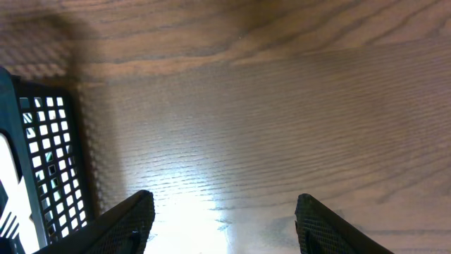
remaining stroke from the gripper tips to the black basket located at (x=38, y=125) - 10 cm.
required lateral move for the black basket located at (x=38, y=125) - Left.
